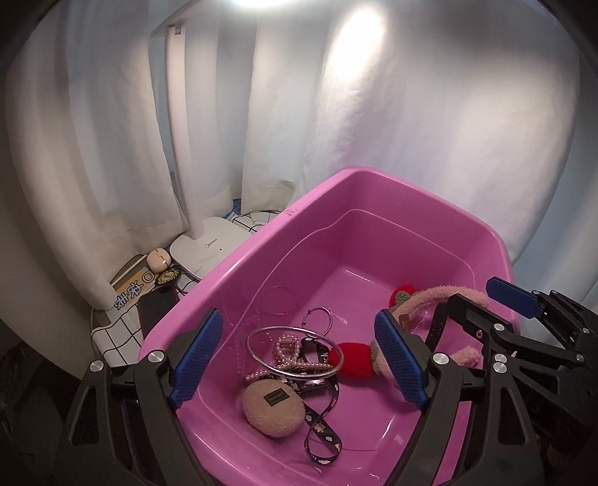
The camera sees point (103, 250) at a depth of 12.5 inches.
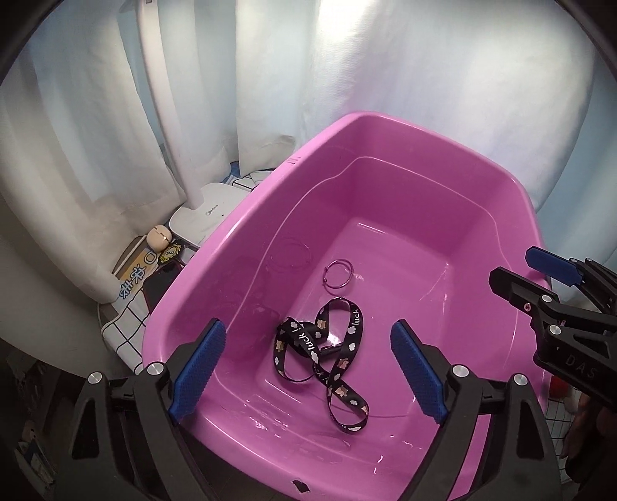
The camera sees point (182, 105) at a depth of 10.5 inches.
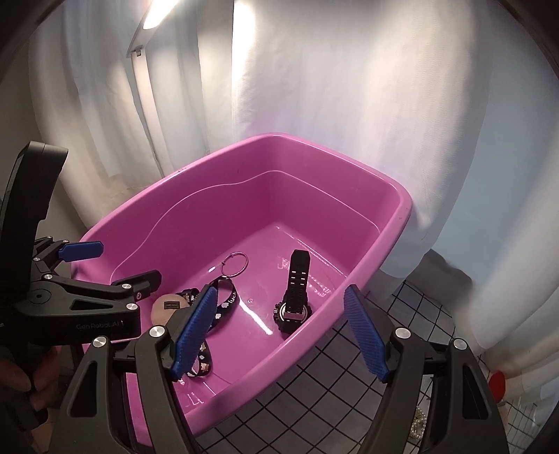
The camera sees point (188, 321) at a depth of 3.2 inches.
